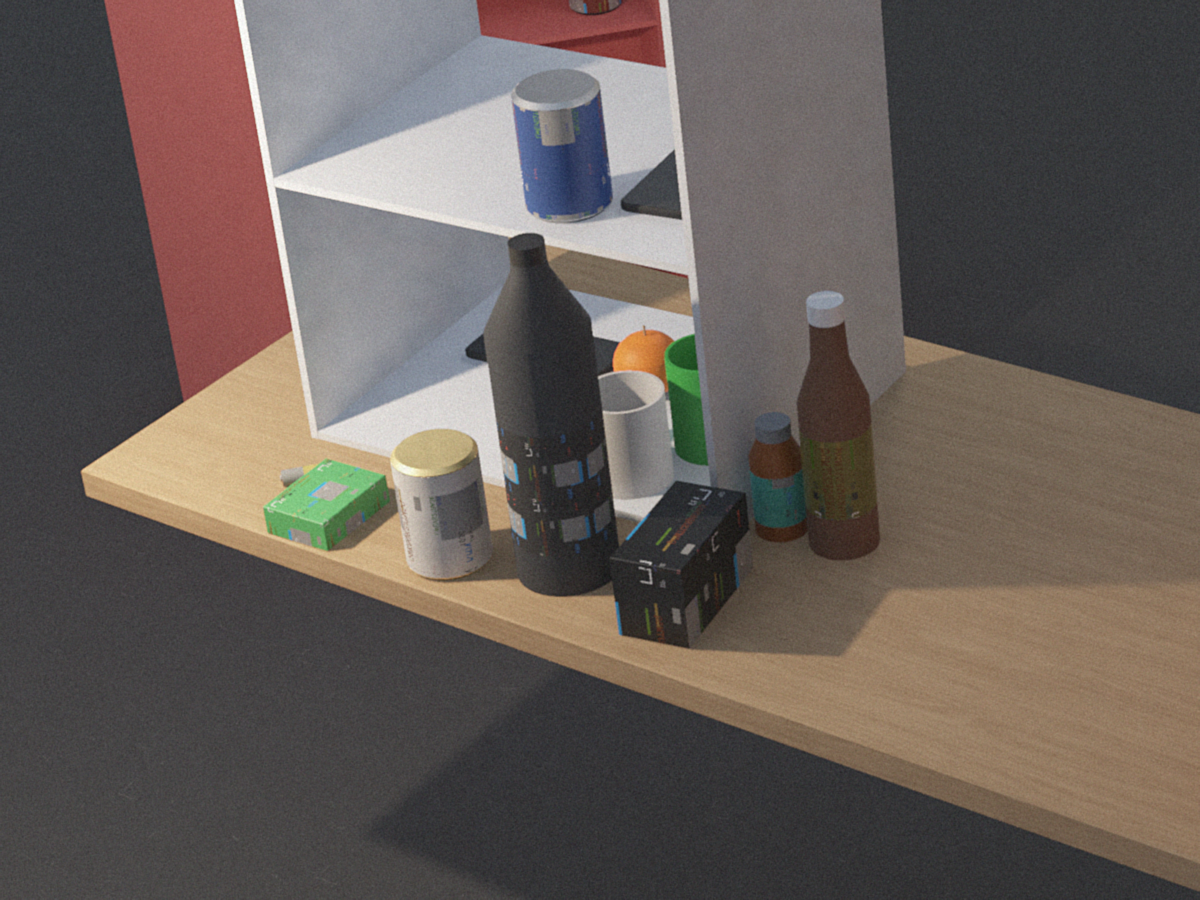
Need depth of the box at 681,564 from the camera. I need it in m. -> Approximately 2.67 metres.
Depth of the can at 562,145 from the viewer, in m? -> Roughly 2.74 metres.
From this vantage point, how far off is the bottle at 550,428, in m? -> Roughly 2.70 metres from the viewpoint.
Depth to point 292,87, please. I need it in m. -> I'd say 2.91 metres.
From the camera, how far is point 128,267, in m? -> Maybe 4.74 metres.
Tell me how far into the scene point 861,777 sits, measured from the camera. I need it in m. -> Maybe 3.54 metres.
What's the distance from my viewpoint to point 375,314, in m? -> It's roughly 3.08 metres from the lens.
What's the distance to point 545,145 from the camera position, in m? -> Approximately 2.74 metres.
